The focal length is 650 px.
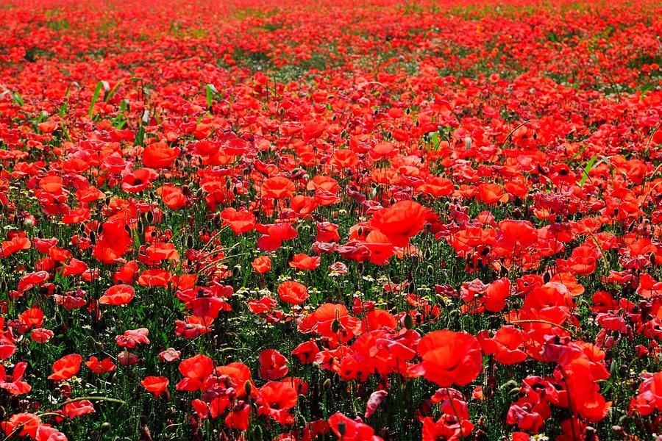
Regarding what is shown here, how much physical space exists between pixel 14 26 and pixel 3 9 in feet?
19.4

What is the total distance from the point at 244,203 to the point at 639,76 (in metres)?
10.2

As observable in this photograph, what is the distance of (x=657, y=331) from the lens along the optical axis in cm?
236

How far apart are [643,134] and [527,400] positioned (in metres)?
5.63

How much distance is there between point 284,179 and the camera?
138 inches

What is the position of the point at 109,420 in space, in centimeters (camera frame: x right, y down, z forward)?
(-84, 76, 247)

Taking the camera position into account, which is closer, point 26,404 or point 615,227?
point 26,404

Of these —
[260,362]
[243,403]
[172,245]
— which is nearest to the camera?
[243,403]

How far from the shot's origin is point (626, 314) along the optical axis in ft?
8.70

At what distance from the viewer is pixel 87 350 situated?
296 cm

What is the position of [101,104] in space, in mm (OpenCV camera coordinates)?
(-2417, -1226, 6859)

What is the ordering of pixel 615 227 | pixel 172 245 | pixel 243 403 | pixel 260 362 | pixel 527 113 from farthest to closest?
pixel 527 113 → pixel 615 227 → pixel 172 245 → pixel 260 362 → pixel 243 403

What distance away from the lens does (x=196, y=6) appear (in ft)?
79.0

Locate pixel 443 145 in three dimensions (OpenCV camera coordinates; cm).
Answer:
(94, -63, 549)

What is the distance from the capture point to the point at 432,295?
3352mm

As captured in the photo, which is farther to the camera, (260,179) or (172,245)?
(260,179)

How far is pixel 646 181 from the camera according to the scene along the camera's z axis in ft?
16.7

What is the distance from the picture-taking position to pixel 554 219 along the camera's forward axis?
11.8 feet

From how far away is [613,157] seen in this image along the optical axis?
485cm

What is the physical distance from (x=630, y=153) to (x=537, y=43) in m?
7.07

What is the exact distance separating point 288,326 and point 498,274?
4.00 ft

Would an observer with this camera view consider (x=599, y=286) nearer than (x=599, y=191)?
Yes

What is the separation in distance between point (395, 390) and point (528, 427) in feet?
1.82
